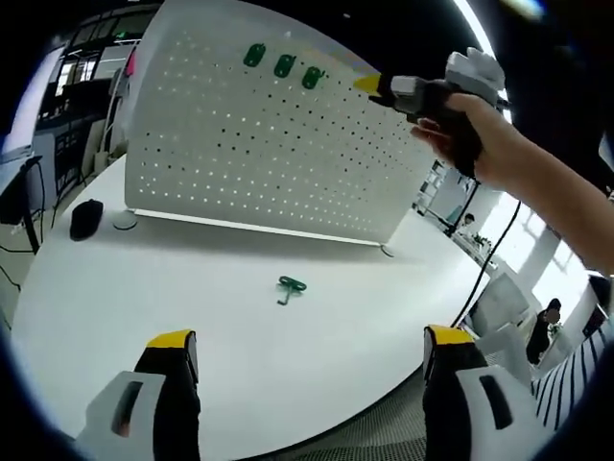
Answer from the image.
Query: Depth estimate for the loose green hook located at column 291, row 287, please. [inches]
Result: 12.3
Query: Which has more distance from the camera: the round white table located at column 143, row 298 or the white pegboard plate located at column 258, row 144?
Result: white pegboard plate
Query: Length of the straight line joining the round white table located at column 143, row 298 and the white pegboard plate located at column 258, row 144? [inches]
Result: 11.4
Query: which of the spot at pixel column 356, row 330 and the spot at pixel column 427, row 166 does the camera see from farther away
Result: spot at pixel column 427, row 166
